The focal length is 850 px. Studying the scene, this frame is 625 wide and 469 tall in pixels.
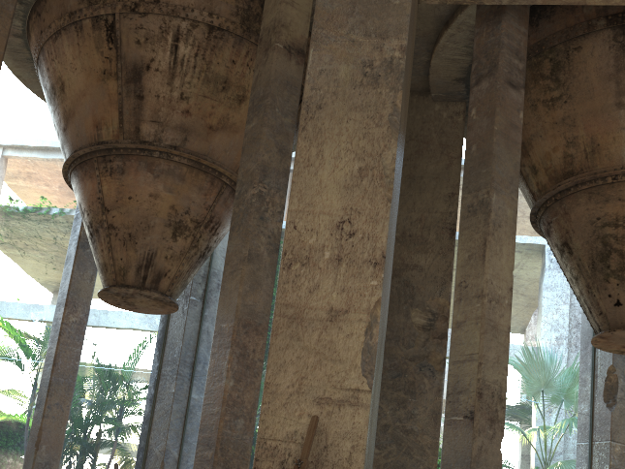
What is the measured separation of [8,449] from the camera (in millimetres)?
38523

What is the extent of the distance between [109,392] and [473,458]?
3562cm

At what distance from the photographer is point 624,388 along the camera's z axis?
1016 cm

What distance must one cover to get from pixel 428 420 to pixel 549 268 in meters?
41.2

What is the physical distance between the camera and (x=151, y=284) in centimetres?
817

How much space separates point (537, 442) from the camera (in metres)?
43.8

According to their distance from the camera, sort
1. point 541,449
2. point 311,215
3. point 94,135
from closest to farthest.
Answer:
point 311,215
point 94,135
point 541,449

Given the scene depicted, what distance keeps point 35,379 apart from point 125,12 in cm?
3307

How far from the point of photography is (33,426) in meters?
9.54

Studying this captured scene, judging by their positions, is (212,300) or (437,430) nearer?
(437,430)

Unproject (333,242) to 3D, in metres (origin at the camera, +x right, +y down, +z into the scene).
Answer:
(0.13, 0.05, 5.21)

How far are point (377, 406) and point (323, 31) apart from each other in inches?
98.5

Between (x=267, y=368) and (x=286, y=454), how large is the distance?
0.52 m

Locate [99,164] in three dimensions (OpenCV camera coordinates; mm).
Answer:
(-2047, -675, 8165)

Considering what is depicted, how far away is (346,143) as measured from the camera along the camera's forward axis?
546 centimetres

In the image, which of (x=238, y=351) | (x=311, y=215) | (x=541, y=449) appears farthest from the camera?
(x=541, y=449)

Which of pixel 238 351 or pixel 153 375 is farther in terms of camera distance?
pixel 153 375

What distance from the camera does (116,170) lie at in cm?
809

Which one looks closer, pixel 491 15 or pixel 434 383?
pixel 491 15

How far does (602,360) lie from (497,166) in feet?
14.6

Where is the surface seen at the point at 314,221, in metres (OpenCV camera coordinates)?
(0.01, -0.08, 5.27)

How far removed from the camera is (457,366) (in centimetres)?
641

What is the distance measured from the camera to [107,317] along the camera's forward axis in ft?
144
